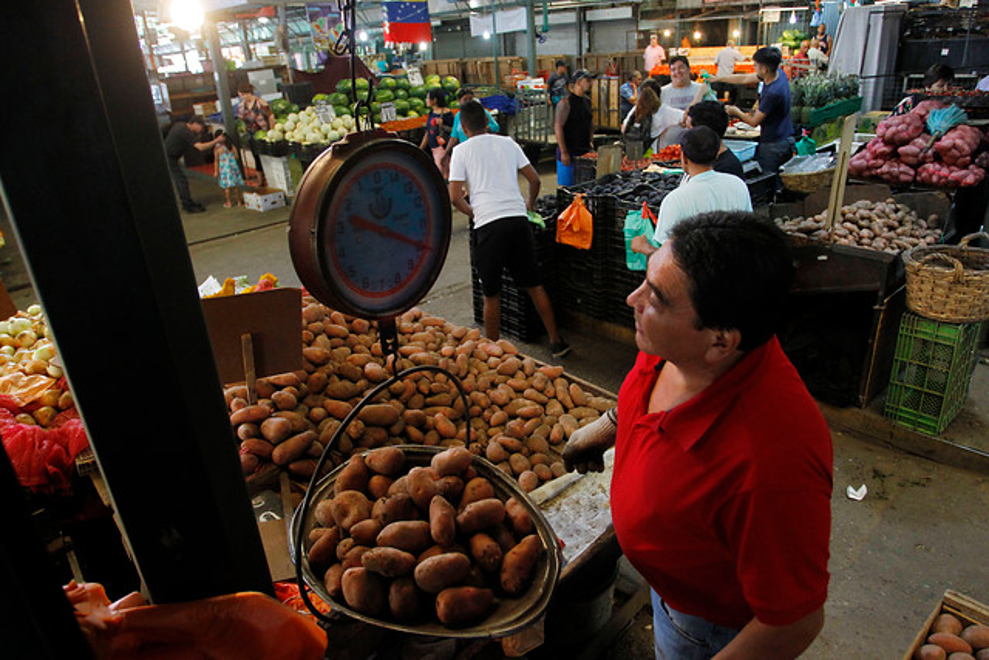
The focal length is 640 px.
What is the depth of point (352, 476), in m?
1.76
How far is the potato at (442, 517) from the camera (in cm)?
155.5
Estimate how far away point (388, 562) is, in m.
1.46
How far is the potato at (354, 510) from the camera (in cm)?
166.2
